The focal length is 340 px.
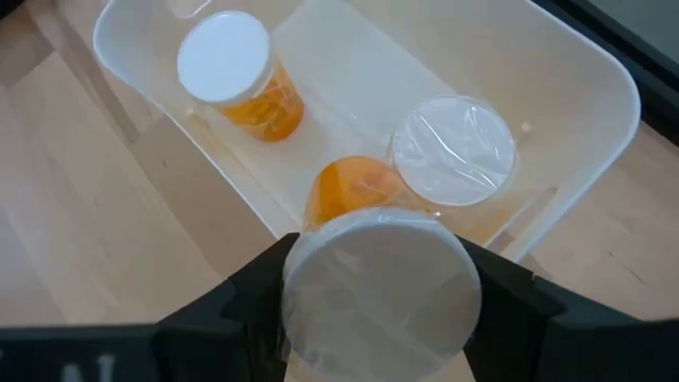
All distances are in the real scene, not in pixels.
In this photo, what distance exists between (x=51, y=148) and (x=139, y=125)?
0.227 ft

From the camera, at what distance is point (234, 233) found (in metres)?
0.210

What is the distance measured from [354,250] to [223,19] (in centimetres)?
13.4

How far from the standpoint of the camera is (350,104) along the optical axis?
0.697 feet

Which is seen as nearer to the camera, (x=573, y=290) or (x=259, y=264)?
(x=259, y=264)

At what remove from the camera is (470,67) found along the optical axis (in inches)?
8.03

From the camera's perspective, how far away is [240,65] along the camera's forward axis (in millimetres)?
147

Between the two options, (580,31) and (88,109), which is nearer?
(580,31)

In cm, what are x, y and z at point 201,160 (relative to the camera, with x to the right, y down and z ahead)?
(-9.0, -2.0, 22.3)

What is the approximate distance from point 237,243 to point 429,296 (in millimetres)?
157

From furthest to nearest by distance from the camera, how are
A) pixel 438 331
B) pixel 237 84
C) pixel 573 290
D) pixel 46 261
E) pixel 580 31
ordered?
1. pixel 46 261
2. pixel 580 31
3. pixel 573 290
4. pixel 237 84
5. pixel 438 331

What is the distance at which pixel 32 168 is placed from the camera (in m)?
0.240

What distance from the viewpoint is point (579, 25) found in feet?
0.655

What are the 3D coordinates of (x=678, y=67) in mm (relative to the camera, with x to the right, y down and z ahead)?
(181, -66, 181)

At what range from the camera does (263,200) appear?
0.684 ft

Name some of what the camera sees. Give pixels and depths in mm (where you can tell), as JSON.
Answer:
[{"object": "orange white-capped bottle", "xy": [229, 64], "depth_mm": 148}, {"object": "orange medicine bottle", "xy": [355, 186]}, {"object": "clear-looking cap", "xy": [454, 149]}]

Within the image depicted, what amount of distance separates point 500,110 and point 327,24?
0.123 metres

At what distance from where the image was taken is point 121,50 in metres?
0.167
